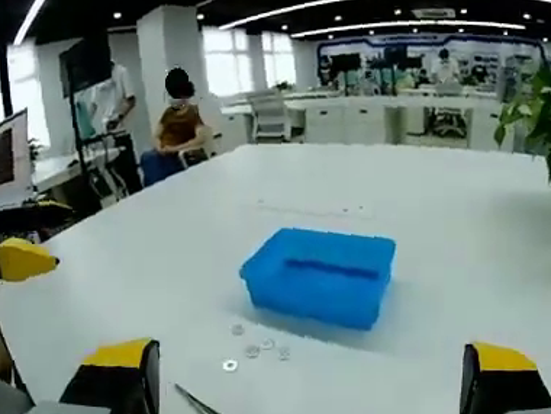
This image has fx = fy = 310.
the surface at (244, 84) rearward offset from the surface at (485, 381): 4.9 meters.
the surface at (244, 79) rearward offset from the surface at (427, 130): 1.3 meters.
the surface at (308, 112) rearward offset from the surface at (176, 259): 2.3 meters.
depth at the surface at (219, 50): 4.7 meters.
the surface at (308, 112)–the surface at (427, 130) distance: 2.0 meters.
